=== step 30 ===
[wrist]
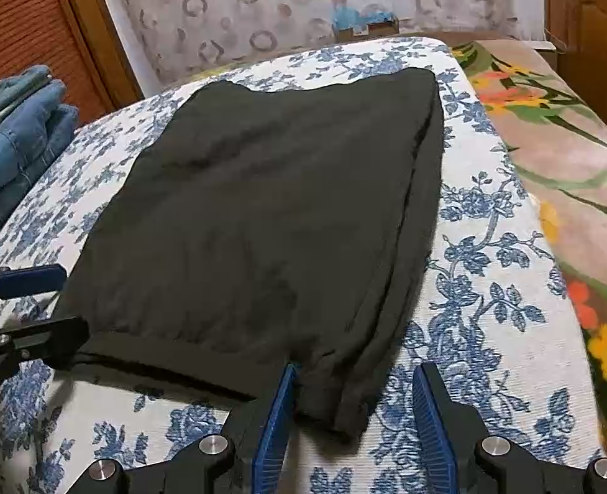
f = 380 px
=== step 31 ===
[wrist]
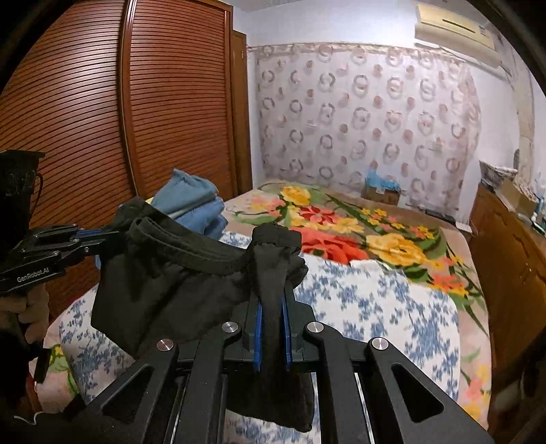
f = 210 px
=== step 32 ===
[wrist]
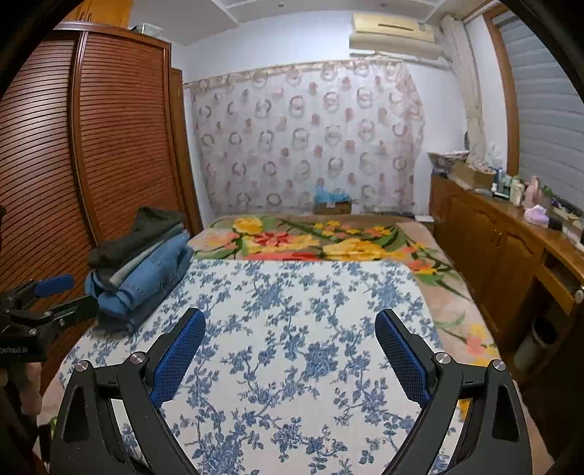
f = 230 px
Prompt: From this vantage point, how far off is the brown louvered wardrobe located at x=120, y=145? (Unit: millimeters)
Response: 796 mm

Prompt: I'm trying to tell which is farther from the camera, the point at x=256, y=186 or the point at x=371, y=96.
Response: the point at x=256, y=186

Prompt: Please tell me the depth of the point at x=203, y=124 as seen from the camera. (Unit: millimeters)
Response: 1970 mm

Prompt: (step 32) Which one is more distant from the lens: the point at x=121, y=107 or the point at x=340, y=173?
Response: the point at x=340, y=173

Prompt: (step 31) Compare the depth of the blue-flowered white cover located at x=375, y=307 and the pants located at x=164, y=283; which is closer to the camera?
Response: the pants

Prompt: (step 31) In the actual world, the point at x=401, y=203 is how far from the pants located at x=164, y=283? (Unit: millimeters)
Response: 2038 mm

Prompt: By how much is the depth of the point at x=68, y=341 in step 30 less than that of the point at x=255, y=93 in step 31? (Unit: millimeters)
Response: 1751 mm

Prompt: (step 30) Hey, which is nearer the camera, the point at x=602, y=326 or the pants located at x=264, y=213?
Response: the pants located at x=264, y=213

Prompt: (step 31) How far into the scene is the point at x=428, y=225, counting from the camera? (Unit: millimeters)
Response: 1036 mm

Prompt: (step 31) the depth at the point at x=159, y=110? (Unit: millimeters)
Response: 752 mm

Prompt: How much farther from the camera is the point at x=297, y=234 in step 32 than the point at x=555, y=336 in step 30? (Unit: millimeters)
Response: 1210 mm

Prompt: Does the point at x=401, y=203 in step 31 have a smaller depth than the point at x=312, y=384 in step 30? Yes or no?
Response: no

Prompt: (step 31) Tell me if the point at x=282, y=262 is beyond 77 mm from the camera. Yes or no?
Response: yes

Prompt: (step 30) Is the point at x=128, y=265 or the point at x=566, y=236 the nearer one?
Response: the point at x=128, y=265

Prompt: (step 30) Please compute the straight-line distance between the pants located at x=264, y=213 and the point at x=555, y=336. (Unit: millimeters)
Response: 147 mm

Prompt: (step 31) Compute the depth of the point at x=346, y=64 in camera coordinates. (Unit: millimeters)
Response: 1360 mm

